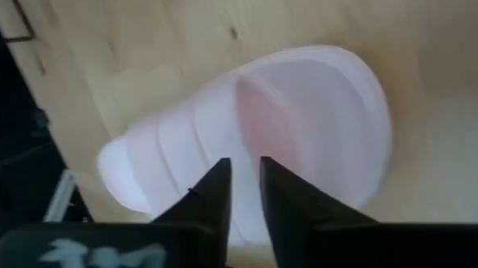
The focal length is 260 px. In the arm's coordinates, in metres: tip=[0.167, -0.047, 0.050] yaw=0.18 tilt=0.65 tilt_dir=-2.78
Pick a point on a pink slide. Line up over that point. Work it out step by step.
Pink slide: at (299, 130)
Where the gripper would land: (287, 129)
Error right in the picture ≈ 0.005 m
Error up in the picture ≈ 0.001 m
Picture right, in the arm's axes = (cos(yaw), sin(yaw)) = (cos(0.18), sin(0.18)) = (0.984, 0.179)
Picture up, in the arm's axes = (-sin(yaw), cos(yaw)) = (-0.179, 0.984)
Move = error right × picture right + error up × picture up = 0.005 × (0.984, 0.179) + 0.001 × (-0.179, 0.984) = (0.005, 0.002) m
Goal = tip + move = (0.167, -0.047) + (0.005, 0.002) = (0.172, -0.045) m
Length of the move = √(0.005² + 0.002²) = 0.005 m
Lined up before moving (within 0.02 m)? 0.005 < 0.02, so yes
